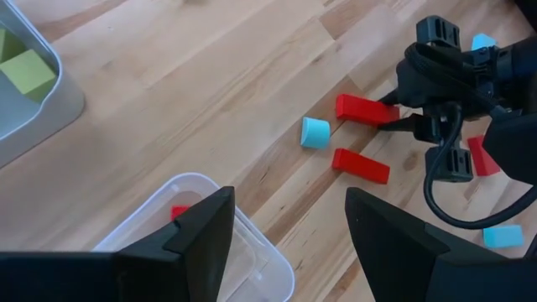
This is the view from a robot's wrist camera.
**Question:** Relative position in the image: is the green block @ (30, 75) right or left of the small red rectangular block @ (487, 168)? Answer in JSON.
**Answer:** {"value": "left"}

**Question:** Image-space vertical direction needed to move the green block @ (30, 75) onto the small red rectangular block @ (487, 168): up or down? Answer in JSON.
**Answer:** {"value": "down"}

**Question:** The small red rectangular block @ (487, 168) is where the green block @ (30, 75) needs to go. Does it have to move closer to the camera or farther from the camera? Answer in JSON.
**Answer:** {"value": "farther"}

